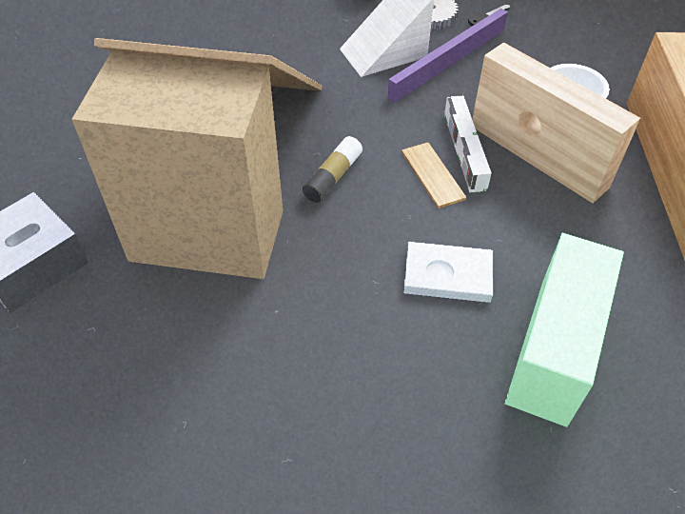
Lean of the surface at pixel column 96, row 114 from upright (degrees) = 90
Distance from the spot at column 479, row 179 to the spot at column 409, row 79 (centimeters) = 13.2
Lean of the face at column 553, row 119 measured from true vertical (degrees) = 0
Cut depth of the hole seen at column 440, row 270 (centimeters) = 0.4
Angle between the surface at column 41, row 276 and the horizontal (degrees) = 90
